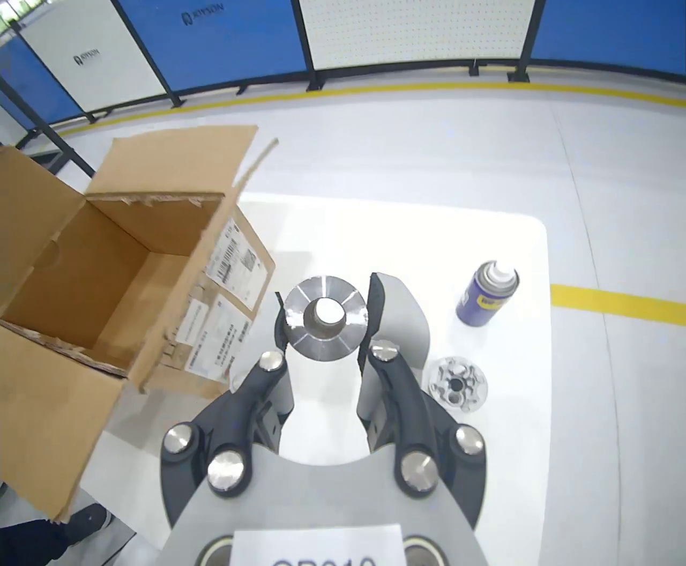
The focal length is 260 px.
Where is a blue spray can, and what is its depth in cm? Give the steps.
Pixel: (487, 294)
Edge pixels: (468, 285), (504, 304)
Apparent size = sqrt((504 - 468)**2 + (304 - 285)**2) = 41 px
Physical size ~ 4.2 cm
Distance from the camera = focal length * physical size / apparent size = 260 * 4.2 / 41 = 26.6 cm
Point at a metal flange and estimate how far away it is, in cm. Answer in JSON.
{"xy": [457, 384], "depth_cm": 26.4}
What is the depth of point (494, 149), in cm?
138.3
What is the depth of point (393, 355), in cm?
8.3
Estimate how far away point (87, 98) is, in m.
2.537
